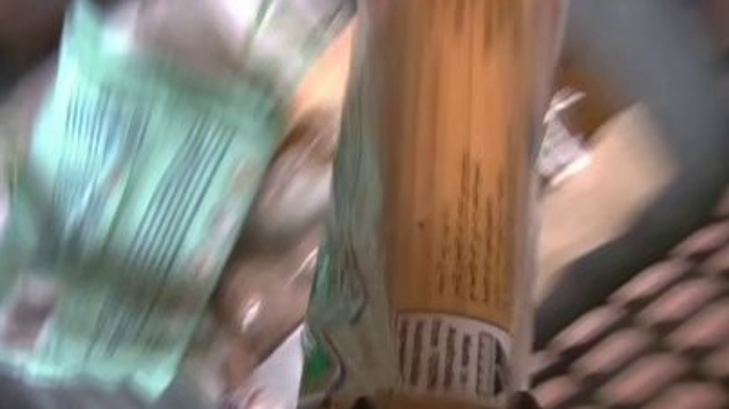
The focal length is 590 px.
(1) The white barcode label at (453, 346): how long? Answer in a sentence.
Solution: A ruler laid along the white barcode label at (453, 346) would read about 0.014 meters.
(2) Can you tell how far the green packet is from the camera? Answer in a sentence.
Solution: Along the camera's viewing axis, the green packet is 0.219 meters out.
